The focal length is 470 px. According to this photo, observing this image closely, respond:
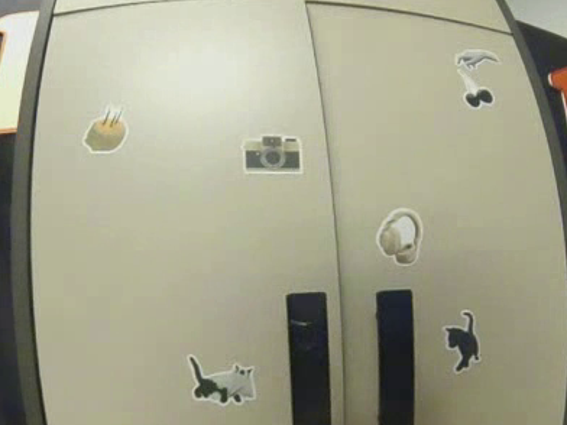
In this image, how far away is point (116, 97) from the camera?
36.2 cm

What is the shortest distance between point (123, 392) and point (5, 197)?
540 mm

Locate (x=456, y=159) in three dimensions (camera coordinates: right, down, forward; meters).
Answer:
(0.153, -0.059, 0.393)

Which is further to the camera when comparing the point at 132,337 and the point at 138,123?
the point at 138,123

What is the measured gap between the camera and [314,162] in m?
0.370

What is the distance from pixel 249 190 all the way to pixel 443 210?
0.533ft

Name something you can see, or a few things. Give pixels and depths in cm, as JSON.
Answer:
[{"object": "pale cabinet", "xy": [191, 265], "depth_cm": 33.5}]

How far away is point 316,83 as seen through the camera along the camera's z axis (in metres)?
0.390

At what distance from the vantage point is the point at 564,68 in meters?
0.908

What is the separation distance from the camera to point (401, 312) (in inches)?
12.98

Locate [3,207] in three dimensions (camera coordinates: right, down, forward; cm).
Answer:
(-45.9, -3.3, 67.2)

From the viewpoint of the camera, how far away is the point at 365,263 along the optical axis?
0.356m

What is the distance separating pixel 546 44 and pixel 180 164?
3.308 feet

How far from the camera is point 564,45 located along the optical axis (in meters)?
0.934

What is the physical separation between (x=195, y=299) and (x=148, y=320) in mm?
40

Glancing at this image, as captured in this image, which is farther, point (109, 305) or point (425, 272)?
point (425, 272)

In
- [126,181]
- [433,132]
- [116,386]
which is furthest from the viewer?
[433,132]

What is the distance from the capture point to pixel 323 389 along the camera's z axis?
312 mm
